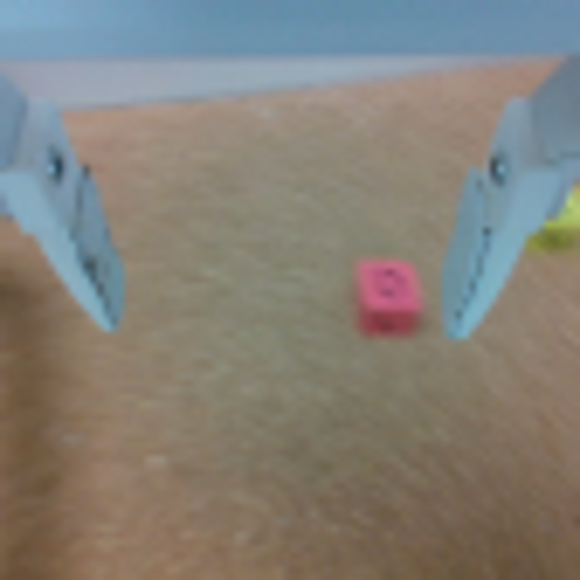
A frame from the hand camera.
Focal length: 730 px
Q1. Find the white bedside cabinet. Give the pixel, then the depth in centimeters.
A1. No white bedside cabinet in view, so I can't say.

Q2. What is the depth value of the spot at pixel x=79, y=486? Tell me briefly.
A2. 40.2 cm.

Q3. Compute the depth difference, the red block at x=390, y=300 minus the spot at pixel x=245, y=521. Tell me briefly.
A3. Roughly 6.2 cm farther from the camera.

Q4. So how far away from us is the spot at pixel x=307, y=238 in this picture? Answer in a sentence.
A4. I'd say 50.1 cm.

